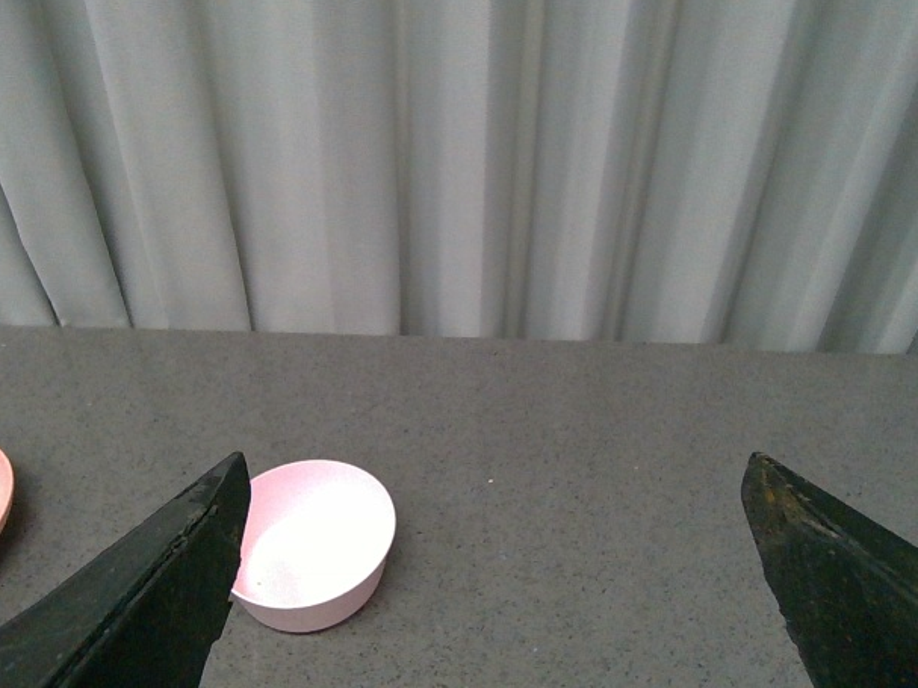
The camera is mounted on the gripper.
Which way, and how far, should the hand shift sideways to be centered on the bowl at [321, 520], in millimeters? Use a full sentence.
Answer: Compared with the fingertips, the bowl at [321, 520] sits off to the side by 97 mm left.
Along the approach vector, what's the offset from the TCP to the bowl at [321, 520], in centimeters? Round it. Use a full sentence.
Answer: Along the tool axis, the bowl at [321, 520] sits beyond the tool tip by 25 cm.
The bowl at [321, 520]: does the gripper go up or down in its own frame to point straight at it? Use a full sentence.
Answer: To aim directly at the bowl at [321, 520], the end effector must shift, in its own frame, down.
